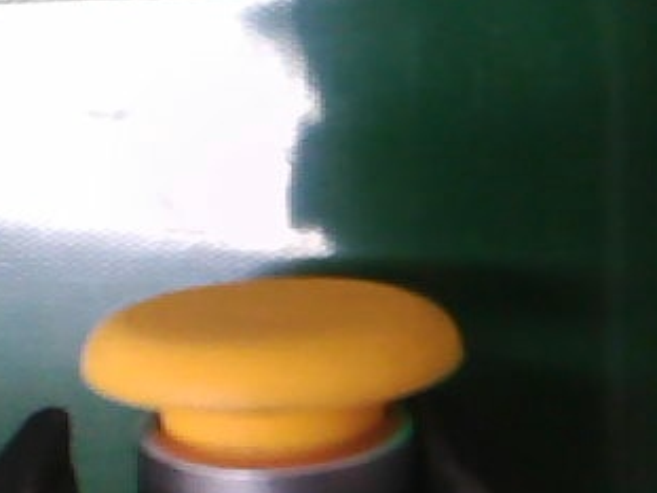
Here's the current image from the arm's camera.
Is the point at <174, 274> nearer the camera than the point at <110, 485>, or is it the reverse?
point at <110, 485>

how much farther is the point at <484, 350> compared to the point at <214, 350>
(Unit: cm)
5.3

How far into the scene is the point at <586, 263>, counting from the camera in cm?
14.8

What distance is the point at <491, 278> from the camera at in cm?
14.9

distance camera the point at <653, 56>
(Unit: cm)
14.9

